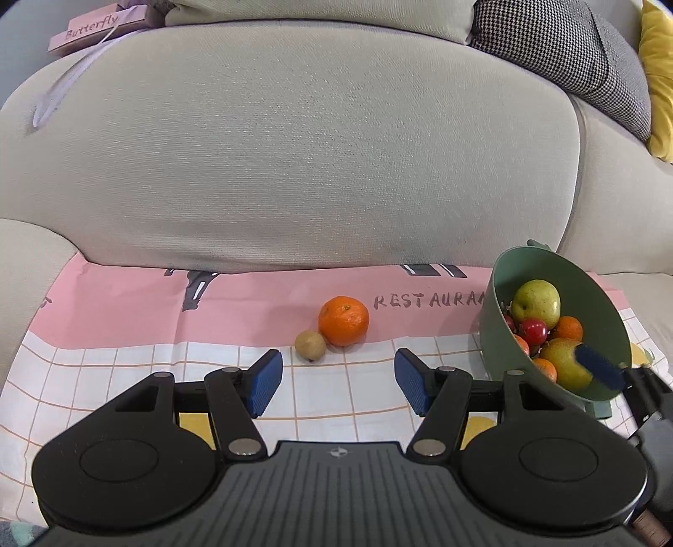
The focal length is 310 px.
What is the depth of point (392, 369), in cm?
28.1
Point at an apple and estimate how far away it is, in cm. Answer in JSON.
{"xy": [536, 298], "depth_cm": 29.4}
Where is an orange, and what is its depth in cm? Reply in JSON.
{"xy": [344, 316], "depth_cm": 27.6}
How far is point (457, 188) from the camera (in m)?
0.358
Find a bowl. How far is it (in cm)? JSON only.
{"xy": [585, 301], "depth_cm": 29.6}
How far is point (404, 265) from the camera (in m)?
0.395
